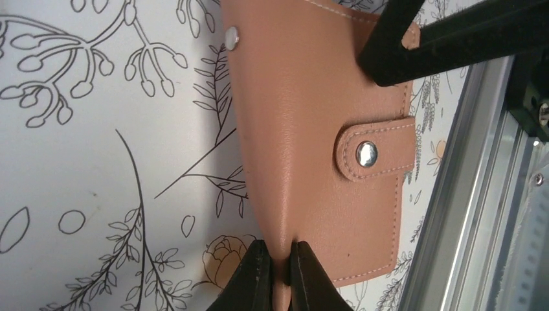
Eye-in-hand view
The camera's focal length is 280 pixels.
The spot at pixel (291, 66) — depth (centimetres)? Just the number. 9
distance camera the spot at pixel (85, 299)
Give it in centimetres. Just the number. 8
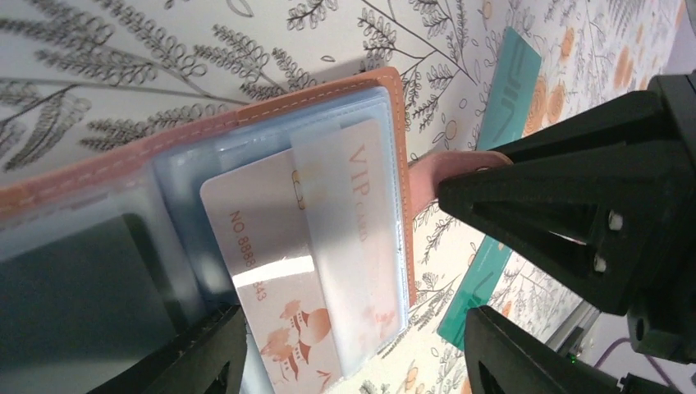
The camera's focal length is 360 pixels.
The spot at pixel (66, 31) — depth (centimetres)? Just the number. 6
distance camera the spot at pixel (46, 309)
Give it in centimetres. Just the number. 7
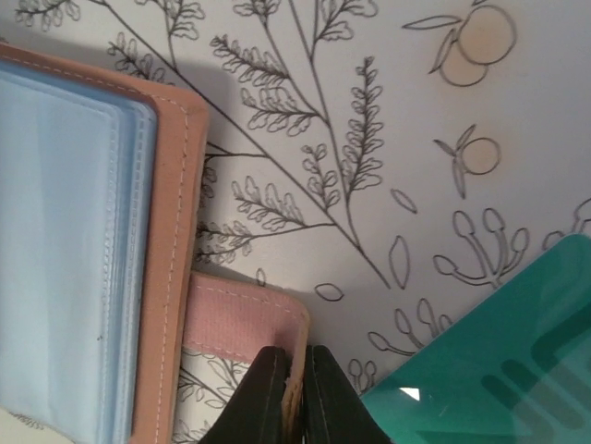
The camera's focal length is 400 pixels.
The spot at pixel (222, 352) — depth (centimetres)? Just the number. 10
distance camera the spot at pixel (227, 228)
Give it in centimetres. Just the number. 9
